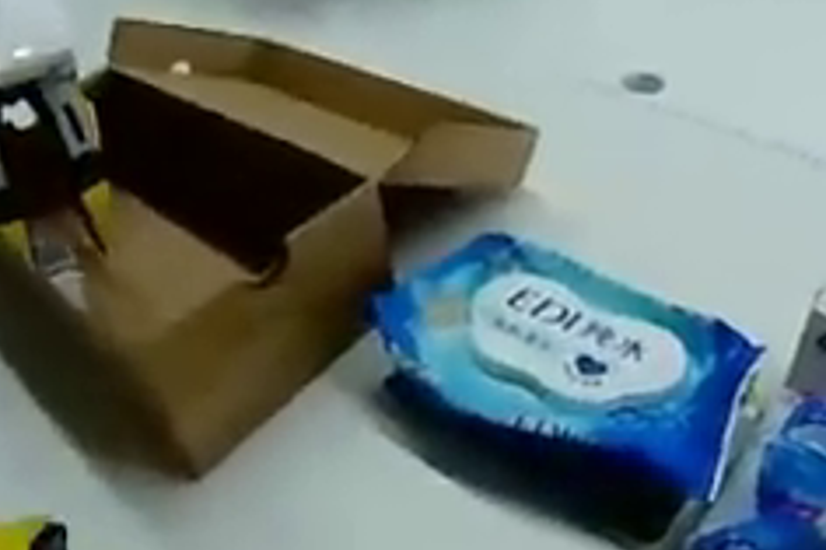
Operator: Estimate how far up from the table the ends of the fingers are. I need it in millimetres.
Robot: 176
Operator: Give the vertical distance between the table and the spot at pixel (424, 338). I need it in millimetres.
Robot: 42
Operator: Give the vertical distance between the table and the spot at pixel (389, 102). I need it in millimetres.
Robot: 34
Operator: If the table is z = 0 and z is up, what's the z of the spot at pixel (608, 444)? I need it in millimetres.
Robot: 48
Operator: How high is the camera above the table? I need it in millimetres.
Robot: 296
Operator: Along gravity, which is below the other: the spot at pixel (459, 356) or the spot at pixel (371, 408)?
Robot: spot at pixel (371, 408)
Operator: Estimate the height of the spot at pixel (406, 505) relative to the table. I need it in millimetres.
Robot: 0
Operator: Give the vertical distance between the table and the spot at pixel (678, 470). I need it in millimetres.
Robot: 46
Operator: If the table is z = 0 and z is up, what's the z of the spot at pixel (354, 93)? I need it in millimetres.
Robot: 32
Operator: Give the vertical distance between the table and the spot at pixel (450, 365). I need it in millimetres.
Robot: 42
